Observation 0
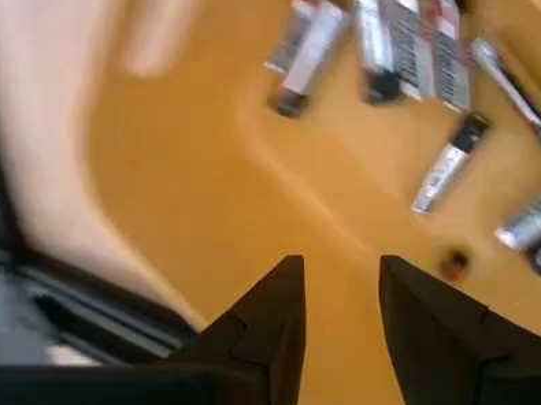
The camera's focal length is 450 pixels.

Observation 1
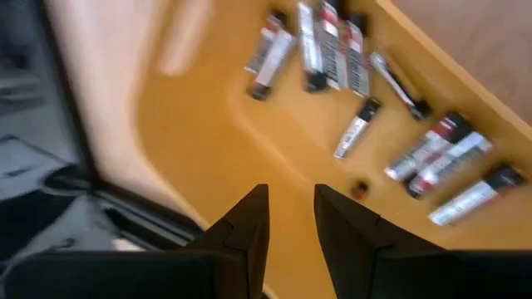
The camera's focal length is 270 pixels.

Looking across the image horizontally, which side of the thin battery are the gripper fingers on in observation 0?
left
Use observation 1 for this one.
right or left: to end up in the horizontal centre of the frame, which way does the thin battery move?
left
